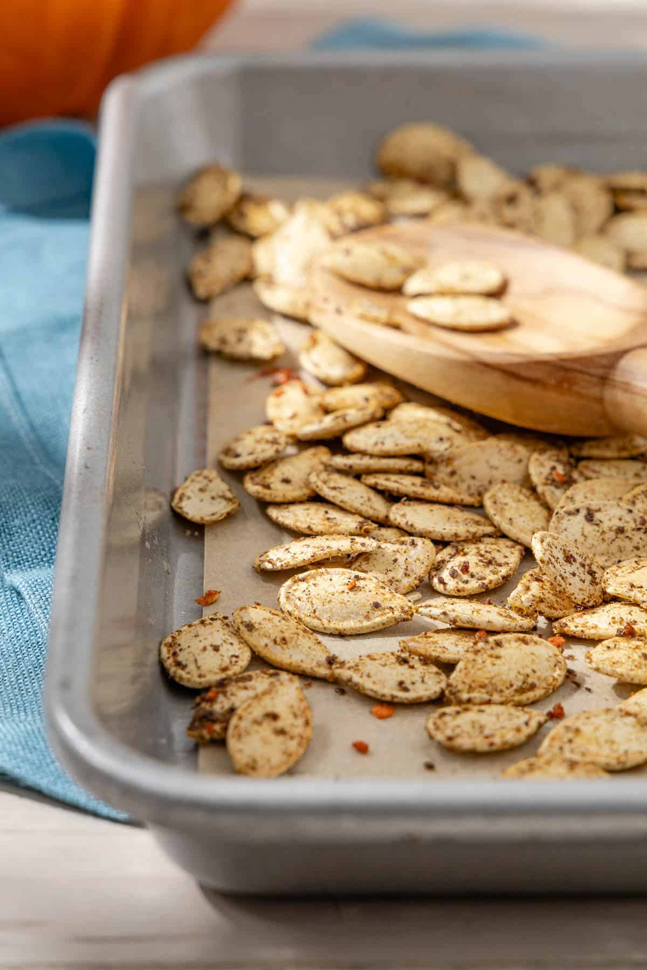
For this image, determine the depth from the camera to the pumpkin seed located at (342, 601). 24.3 cm
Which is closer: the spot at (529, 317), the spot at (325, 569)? the spot at (325, 569)
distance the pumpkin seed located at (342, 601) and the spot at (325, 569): 0.8 cm
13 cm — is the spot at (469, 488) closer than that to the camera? nope
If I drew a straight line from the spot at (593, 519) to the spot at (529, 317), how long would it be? 4.8 cm
